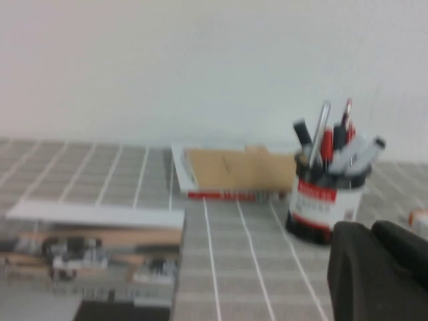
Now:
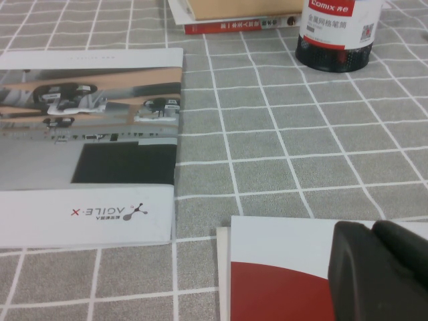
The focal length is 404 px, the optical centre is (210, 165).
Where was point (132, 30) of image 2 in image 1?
[140, 190]
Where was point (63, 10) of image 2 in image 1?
[81, 165]
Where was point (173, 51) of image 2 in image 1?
[176, 213]
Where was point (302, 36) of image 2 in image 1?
[291, 212]
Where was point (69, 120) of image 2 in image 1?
[71, 274]
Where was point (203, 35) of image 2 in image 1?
[204, 201]
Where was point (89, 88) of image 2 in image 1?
[94, 243]
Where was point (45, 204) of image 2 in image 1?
out of view
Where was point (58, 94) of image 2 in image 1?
[65, 247]
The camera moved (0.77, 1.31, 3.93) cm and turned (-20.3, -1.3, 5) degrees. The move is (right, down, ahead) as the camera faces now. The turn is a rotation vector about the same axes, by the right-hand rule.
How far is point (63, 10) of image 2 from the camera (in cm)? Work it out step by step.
In image 1: (81, 165)
Lens distortion: small
Without the rotation = (81, 165) rotated by (20.3, 1.3, -5) degrees = (78, 28)
Shift in y = 28 - 10 = 18 px
Pixels from centre = 28 - 165 = -137 px
Depth = (focal length * move down - pixels from centre * move ahead) / shift = (404 * 1.31 - (-137) * 3.93) / 18 = (529.24 - (-538.41)) / 18 = 1067.65 / 18 = 59.3 cm
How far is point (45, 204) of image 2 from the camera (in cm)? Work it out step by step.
In image 1: out of view, so can't triangulate
Depth by eye ~ 29.7 cm
